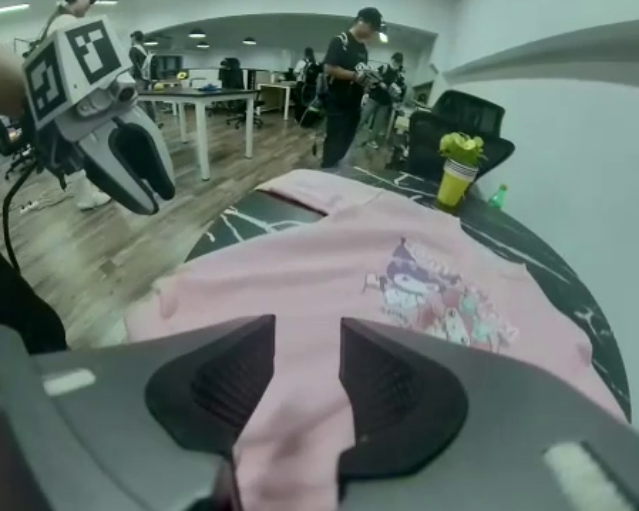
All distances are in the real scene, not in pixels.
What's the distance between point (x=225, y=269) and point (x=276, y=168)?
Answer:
2.13 m
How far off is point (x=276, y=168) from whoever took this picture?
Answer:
2.12 m
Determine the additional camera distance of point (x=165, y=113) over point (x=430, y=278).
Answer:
3.17 m
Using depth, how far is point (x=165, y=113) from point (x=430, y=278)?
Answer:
5.69 m
